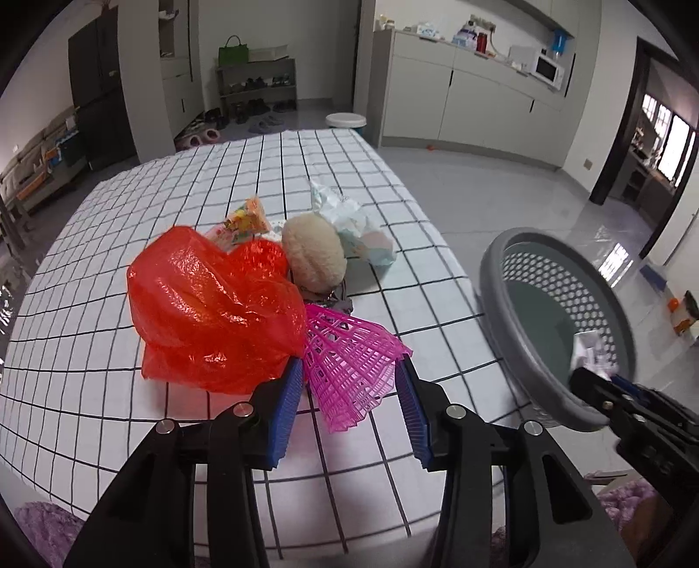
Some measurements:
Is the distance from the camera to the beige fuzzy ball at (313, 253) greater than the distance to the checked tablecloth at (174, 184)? no
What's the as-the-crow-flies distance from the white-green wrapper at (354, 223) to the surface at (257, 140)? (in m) I get 0.435 m.
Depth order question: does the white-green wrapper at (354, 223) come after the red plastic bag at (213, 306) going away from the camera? yes
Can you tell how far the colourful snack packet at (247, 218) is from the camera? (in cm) The camera is 24.7 cm from the colourful snack packet at (247, 218).
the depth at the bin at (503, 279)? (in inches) Roughly 8.8 in.
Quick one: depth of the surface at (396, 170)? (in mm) The depth is 1373 mm.
